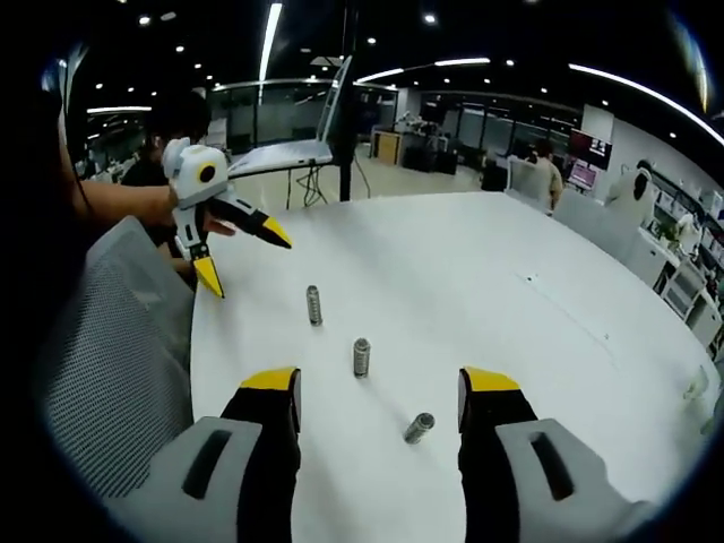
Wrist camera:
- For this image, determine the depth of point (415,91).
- approximately 459.8 centimetres
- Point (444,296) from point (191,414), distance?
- approximately 40.3 centimetres
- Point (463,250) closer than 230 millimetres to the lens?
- no
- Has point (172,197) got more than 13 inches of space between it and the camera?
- no
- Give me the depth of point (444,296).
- approximately 36.7 centimetres
